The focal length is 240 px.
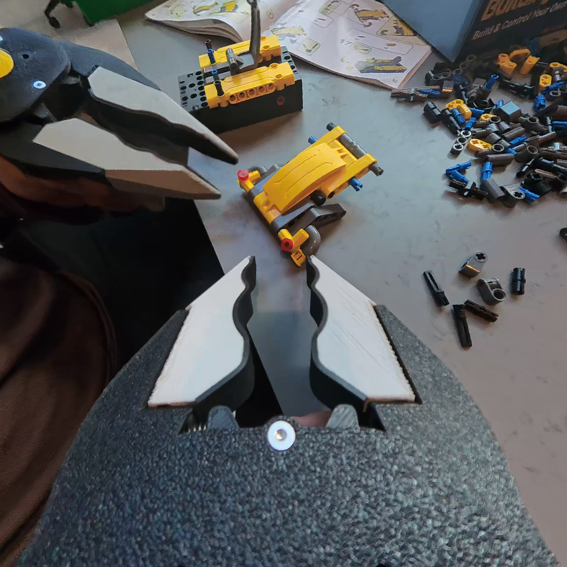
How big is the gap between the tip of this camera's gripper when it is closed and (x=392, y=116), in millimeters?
169

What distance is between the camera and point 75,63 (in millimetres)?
151

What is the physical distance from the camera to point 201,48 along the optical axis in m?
0.284

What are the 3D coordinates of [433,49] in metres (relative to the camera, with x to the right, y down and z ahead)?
(0.147, -0.229, 0.233)

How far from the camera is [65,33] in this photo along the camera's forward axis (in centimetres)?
68.4

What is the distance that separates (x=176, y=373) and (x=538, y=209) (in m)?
0.231

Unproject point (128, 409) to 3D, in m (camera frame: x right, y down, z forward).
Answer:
(-0.039, 0.032, 0.060)

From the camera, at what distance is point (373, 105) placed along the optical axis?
214 mm

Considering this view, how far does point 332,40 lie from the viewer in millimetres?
249

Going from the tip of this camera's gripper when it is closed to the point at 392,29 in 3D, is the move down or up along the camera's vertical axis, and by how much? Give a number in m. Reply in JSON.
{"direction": "up", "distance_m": 0.254}

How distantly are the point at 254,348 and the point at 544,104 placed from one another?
285 millimetres

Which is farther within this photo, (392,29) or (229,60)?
(392,29)

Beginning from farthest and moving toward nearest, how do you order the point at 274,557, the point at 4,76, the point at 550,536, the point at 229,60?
1. the point at 229,60
2. the point at 4,76
3. the point at 550,536
4. the point at 274,557

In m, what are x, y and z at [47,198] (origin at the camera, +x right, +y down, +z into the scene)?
(-0.184, -0.066, 0.185)

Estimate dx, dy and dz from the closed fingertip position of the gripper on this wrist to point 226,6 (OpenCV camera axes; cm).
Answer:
(-6.5, -30.6, 12.2)

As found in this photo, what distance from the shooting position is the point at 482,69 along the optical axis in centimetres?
20.7

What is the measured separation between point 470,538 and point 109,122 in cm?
25.3

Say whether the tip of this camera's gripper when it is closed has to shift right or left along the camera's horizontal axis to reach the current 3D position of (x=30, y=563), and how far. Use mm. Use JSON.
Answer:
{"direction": "left", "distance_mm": 41}

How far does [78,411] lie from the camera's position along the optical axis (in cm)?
19.4

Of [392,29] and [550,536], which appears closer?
[550,536]

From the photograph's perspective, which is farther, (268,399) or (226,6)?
(226,6)

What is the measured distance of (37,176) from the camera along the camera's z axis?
0.451 ft

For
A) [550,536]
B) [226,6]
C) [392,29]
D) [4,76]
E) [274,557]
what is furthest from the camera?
[226,6]

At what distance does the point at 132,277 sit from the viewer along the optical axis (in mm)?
300

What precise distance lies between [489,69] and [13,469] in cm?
46.2

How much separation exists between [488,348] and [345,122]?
0.666 ft

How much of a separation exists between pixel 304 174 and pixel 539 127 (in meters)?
0.183
